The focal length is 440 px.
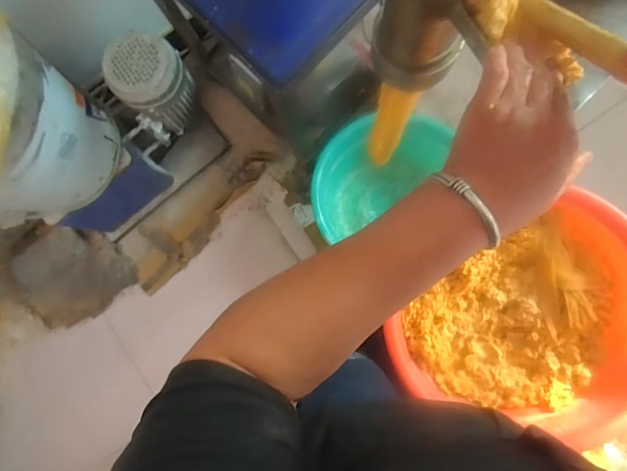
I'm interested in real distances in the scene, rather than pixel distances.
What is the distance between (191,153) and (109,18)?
0.425 m

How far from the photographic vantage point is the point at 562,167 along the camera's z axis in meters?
0.301

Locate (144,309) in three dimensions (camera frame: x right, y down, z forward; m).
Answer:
(-0.555, 0.244, 1.438)

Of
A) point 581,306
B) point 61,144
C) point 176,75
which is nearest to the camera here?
point 581,306

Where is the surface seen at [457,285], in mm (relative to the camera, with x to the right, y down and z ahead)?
(254, 88, 772)

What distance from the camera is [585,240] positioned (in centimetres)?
75.0

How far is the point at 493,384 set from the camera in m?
0.775

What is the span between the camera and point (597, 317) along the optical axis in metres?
0.736

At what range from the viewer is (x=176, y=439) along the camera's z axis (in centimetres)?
22.5

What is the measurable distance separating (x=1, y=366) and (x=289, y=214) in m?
1.108

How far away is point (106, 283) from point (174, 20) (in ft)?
3.001

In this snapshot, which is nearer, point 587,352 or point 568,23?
point 568,23

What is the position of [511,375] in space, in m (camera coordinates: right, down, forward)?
(0.353, 0.249, 0.778)

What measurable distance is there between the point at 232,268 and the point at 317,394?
0.946 meters

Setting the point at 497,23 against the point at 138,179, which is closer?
the point at 497,23

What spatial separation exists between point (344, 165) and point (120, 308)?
0.862m

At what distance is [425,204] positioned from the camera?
1.008ft

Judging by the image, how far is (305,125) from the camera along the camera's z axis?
1116 millimetres

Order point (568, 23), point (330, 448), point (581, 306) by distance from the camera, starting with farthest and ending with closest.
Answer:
point (581, 306)
point (330, 448)
point (568, 23)

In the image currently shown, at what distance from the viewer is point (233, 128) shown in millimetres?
1375

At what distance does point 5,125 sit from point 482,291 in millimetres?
804

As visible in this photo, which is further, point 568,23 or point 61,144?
point 61,144

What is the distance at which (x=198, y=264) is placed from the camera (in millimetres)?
1451
